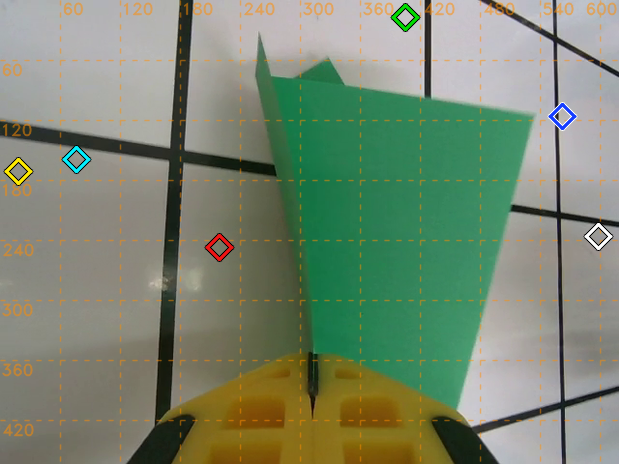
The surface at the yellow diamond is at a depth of 9.1 cm.
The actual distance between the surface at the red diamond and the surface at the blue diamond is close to 20.9 cm.
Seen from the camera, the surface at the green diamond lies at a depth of 15.7 cm.
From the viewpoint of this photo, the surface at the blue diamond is 21.4 cm away.
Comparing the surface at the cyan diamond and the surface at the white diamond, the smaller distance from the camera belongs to the surface at the cyan diamond.
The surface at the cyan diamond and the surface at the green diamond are 13.6 cm apart.
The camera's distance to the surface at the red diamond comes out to 11.5 cm.
